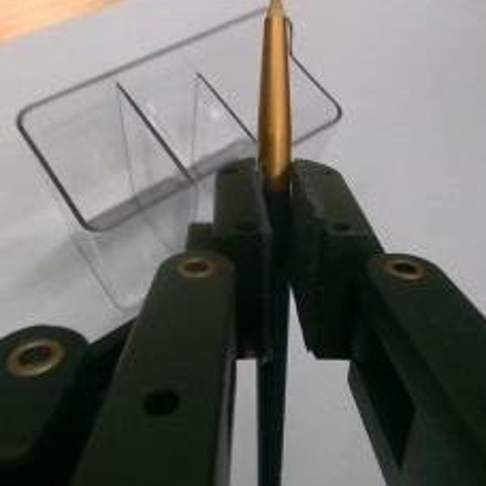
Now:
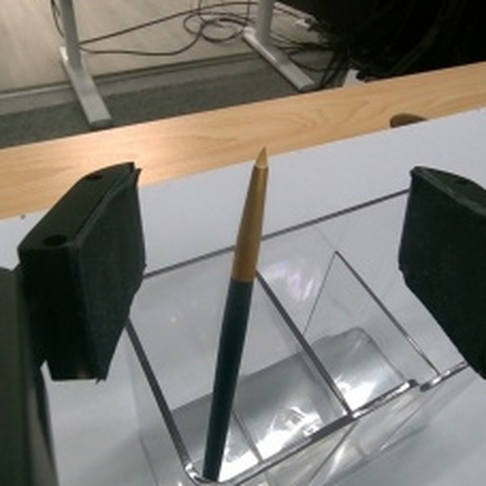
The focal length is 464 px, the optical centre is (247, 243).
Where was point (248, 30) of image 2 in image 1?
out of view
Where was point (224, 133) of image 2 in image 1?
out of view
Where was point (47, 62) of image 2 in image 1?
out of view
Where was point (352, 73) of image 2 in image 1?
out of view
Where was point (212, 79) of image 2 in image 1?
out of view
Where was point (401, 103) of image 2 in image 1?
out of view
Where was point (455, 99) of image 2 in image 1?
out of view
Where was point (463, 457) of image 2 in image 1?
hidden
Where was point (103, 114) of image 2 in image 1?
out of view
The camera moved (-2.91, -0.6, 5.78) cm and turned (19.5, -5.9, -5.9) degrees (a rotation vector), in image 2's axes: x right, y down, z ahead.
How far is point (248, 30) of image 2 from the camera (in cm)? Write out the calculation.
In image 1: out of view, so can't triangulate
Depth by eye ≈ 190.2 cm
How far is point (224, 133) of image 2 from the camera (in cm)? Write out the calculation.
In image 1: out of view, so can't triangulate
Depth by eye ≈ 39.7 cm
